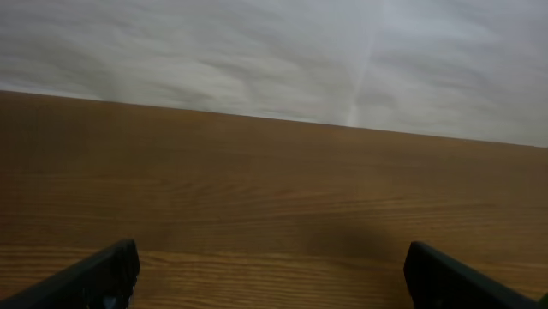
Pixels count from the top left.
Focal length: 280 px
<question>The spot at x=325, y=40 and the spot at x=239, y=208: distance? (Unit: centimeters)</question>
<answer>About 40.0 centimeters.</answer>
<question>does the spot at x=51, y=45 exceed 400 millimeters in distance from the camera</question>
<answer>Yes.</answer>
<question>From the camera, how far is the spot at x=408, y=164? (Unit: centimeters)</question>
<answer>About 54.6 centimeters.</answer>
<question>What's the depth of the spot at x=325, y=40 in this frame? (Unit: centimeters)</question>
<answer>About 57.4 centimeters.</answer>
